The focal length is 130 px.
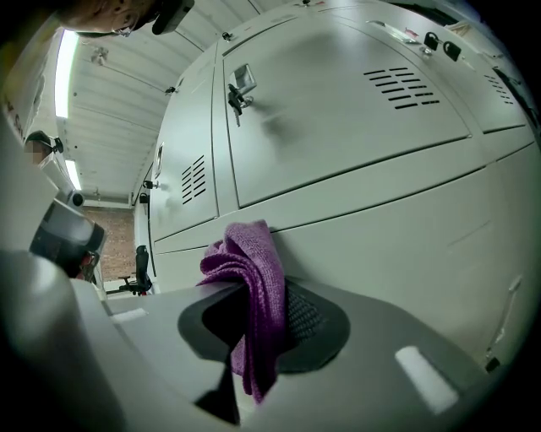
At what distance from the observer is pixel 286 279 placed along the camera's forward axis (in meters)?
0.090

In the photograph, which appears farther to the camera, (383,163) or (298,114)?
(298,114)

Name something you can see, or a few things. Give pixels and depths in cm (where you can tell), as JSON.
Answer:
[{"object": "locker door", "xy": [397, 237]}, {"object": "purple cloth", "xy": [248, 261], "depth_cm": 8.9}]

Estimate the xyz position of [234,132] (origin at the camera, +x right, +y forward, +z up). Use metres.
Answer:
(-0.045, 0.145, 0.105)

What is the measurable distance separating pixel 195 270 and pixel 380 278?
0.215 m

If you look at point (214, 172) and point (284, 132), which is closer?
point (284, 132)

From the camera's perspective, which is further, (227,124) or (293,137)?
(227,124)

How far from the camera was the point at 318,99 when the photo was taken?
0.326 ft

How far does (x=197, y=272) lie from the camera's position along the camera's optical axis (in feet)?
0.526

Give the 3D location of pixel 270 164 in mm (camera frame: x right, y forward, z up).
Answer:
(1, 118, 48)

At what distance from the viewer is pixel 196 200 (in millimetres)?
168

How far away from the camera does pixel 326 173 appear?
96 mm

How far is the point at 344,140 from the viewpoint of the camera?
89mm

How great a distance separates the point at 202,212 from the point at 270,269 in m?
0.125

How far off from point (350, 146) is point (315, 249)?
0.089 metres

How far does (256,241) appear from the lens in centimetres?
9.7

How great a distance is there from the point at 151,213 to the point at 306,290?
1.296 feet

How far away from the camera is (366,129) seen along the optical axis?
0.265 feet
